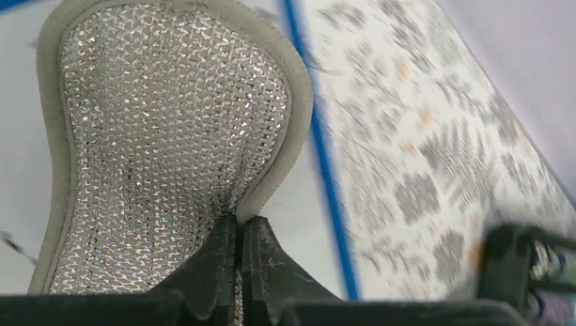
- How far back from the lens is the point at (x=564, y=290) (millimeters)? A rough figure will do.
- About 506 mm.
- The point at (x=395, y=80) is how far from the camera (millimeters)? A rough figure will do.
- About 408 mm.
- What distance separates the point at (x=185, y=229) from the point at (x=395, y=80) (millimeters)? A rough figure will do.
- About 317 mm.
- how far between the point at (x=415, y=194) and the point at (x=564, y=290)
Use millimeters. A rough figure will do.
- About 244 mm.
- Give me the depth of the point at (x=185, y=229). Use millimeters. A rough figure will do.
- About 144 mm.
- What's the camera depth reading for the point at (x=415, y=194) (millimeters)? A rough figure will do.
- About 429 mm.
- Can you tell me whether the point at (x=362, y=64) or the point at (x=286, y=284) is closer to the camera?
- The point at (x=286, y=284).
